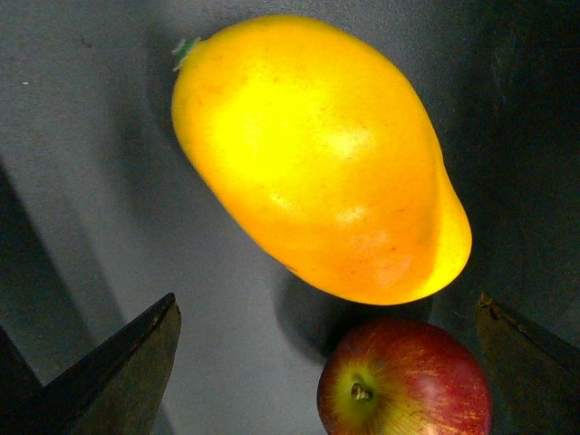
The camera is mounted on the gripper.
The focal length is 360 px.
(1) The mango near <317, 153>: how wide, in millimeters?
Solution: 57 mm
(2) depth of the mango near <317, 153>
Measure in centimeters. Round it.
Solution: 8 cm
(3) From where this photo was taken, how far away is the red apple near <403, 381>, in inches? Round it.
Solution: 5 in
